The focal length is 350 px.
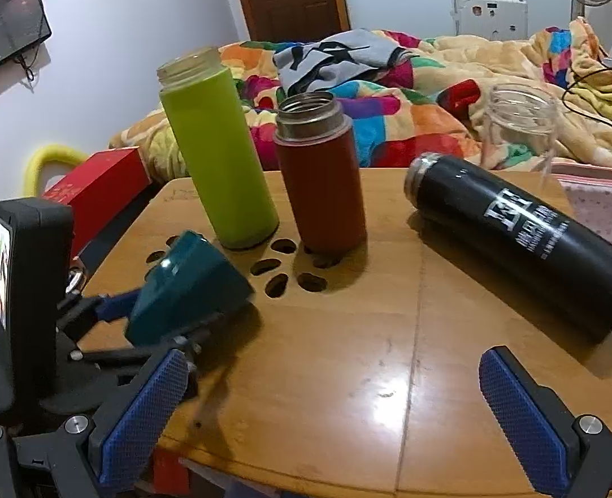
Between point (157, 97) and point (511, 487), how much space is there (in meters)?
2.122

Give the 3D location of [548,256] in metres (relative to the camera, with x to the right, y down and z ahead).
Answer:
(0.153, 0.005, 0.183)

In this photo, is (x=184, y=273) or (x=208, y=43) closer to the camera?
(x=184, y=273)

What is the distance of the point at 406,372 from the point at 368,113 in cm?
47.1

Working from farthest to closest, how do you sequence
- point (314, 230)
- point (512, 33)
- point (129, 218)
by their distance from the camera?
point (512, 33) > point (129, 218) > point (314, 230)

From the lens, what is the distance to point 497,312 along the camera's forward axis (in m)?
0.219

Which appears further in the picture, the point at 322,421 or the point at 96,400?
the point at 322,421

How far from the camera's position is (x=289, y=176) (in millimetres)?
252

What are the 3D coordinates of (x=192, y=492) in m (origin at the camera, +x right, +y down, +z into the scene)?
(-0.143, 0.290, 0.330)

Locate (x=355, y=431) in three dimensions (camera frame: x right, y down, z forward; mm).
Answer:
(27, 107, 184)

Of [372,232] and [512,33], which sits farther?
[512,33]

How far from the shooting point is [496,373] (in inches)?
3.72

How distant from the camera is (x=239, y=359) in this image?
9.36 inches

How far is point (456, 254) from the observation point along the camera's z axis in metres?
0.265

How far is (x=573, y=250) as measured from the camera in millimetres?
171

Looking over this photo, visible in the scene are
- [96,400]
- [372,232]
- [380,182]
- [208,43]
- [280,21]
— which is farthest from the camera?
[280,21]

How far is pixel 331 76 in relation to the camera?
0.723 meters

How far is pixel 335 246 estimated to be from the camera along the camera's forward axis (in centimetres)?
28.7

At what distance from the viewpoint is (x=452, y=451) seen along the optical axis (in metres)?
0.162

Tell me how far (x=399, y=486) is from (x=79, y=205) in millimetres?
620

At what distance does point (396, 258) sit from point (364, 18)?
207.9 centimetres

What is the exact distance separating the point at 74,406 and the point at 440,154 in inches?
11.76

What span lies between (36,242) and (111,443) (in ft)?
0.234
